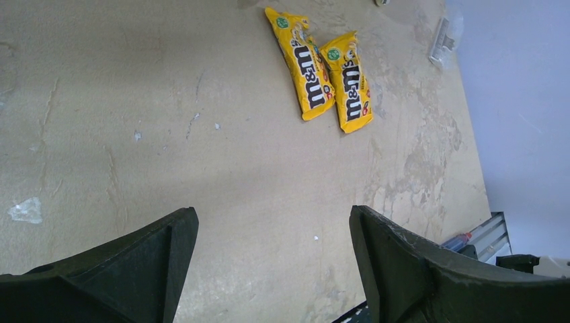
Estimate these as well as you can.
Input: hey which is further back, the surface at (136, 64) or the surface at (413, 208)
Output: The surface at (413, 208)
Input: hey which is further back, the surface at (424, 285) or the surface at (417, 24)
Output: The surface at (417, 24)
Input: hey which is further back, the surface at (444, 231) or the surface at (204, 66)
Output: The surface at (444, 231)
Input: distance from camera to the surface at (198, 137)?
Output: 0.263 m
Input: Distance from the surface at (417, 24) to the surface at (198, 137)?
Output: 0.518 m
